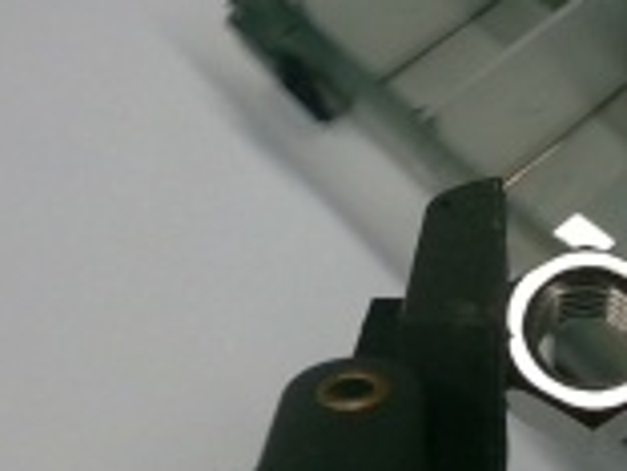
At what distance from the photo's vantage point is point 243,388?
0.203 meters

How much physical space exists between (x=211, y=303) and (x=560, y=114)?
9.5 cm

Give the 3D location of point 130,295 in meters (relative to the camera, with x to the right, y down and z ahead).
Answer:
(-0.042, 0.014, 0.225)

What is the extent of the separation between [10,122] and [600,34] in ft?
0.548

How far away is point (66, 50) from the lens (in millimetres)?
279

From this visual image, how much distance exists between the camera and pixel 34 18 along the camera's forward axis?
290mm

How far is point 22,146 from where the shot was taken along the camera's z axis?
26.2cm

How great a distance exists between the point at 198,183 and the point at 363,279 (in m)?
0.055

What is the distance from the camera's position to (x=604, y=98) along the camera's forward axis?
0.696 feet

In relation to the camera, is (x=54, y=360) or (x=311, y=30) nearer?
(x=311, y=30)

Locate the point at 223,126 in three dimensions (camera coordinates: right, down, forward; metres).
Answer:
(-0.023, -0.029, 0.246)

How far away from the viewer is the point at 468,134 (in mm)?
187

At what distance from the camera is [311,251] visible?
0.713 feet

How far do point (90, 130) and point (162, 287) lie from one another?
59 mm

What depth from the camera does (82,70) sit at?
27.2 cm

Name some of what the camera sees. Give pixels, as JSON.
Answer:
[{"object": "shiny steel hex nut", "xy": [592, 328]}]

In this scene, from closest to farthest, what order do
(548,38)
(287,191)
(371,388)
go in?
1. (371,388)
2. (548,38)
3. (287,191)
